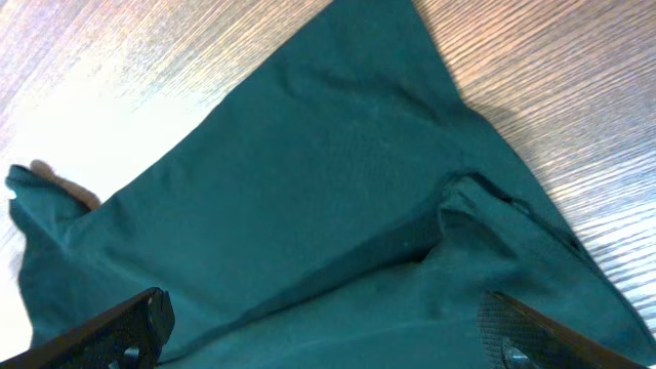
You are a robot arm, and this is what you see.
from the fingertips, is the fabric at column 329, row 220 under 400 millimeters away
Answer: Yes
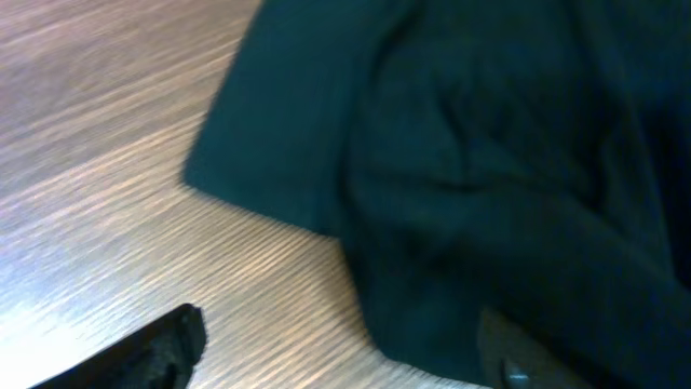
from the fingertips, is the dark cloth at column 451, row 131 under 180 millimeters away
Answer: Yes
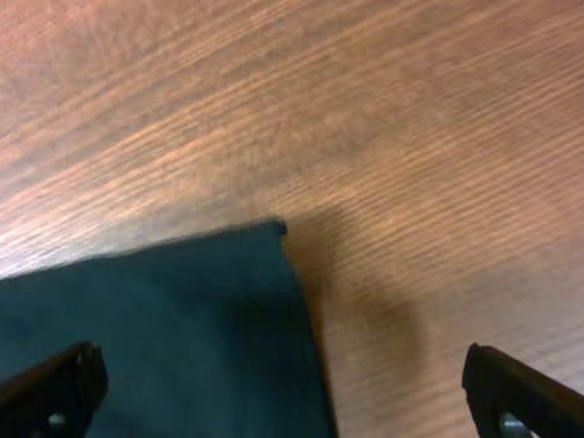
from the fingertips, is the black fabric at column 189, row 309 under 90 millimeters away
Answer: Yes
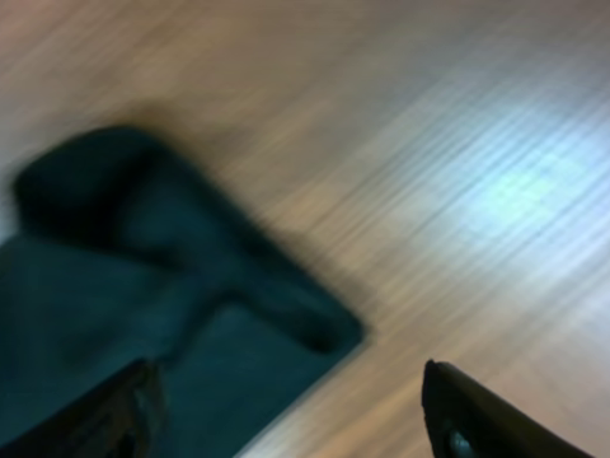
from the fingertips, is the black fabric at column 136, row 272 under 80 millimeters away
Answer: No
